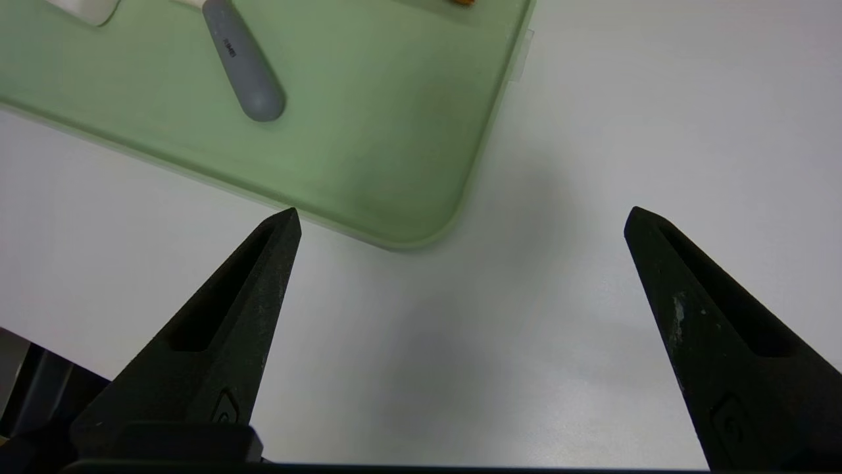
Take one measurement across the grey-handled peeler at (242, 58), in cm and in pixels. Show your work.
Actual size ≈ 2.4 cm
Edges: (224, 68), (261, 49)
Size in the image = sqrt((261 - 224)^2 + (68 - 49)^2) = 42 px
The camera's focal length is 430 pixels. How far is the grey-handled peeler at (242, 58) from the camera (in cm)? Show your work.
Depth = focal length * actual size / size in the image = 430 * 2.4 / 42 = 24.6 cm
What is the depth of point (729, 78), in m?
0.219
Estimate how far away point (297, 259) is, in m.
0.254
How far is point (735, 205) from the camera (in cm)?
21.4
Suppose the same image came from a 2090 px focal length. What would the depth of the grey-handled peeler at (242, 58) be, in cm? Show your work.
Depth = focal length * actual size / size in the image = 2090 * 2.4 / 42 = 119.4 cm
